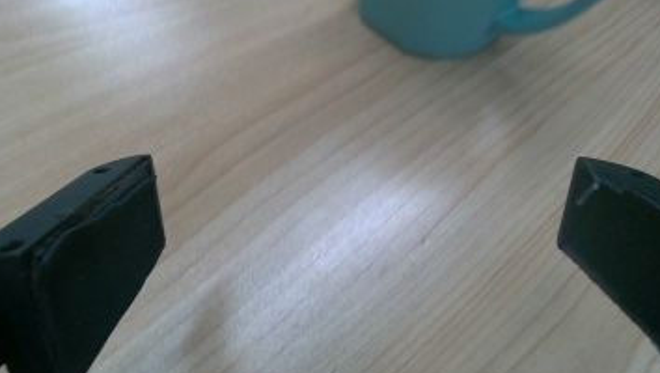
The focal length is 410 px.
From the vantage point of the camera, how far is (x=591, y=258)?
83 millimetres

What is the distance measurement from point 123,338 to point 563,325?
13.1 cm

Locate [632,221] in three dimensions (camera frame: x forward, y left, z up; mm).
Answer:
(71, -54, -6)

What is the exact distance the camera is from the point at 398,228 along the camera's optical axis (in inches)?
5.41

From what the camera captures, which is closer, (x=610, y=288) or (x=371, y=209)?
(x=610, y=288)

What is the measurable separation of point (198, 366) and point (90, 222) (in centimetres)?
6.4

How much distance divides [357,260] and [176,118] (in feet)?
0.295

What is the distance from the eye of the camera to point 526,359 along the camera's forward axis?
0.117 m

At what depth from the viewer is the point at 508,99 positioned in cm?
17.0

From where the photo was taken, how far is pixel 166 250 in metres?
0.131

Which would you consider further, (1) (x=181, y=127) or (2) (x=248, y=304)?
(1) (x=181, y=127)

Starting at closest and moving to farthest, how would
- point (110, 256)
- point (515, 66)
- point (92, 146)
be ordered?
point (110, 256) → point (92, 146) → point (515, 66)

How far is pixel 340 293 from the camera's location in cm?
12.6

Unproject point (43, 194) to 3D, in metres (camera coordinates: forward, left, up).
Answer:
(0.139, 0.098, -0.003)

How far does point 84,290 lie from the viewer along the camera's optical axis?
0.221ft

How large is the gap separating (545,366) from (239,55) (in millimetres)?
163

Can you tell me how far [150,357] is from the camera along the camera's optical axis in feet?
0.380

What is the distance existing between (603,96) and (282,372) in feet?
0.565

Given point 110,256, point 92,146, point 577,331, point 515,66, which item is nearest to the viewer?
point 110,256

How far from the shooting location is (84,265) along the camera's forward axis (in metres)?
0.067

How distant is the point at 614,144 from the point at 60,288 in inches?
7.35

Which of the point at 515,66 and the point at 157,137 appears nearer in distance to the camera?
the point at 157,137

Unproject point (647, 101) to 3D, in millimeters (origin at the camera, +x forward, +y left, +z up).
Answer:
(173, -139, 37)
